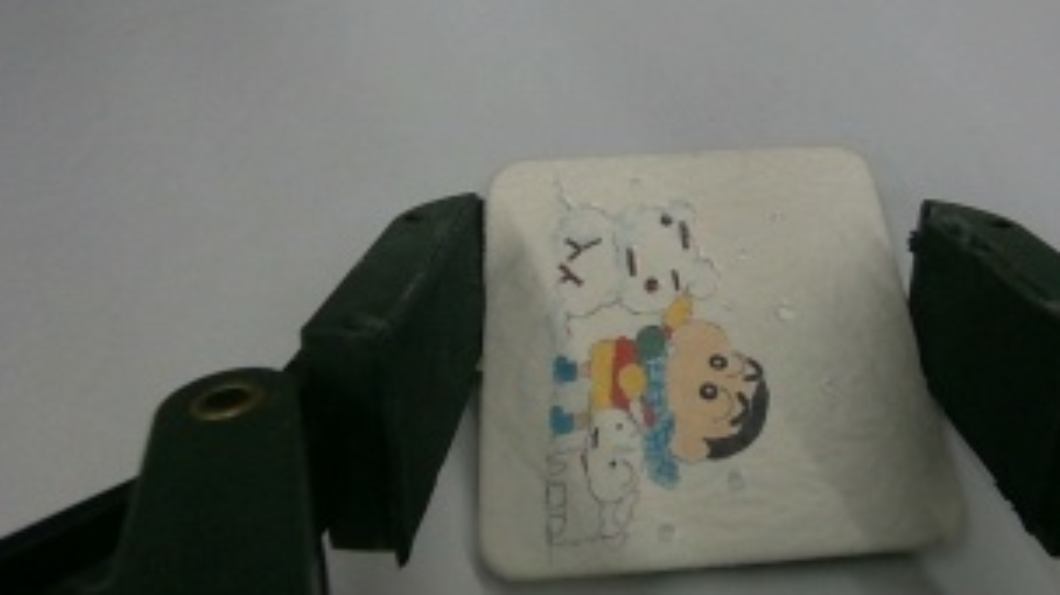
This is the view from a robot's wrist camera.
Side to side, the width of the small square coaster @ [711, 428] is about 5.6 centimetres.
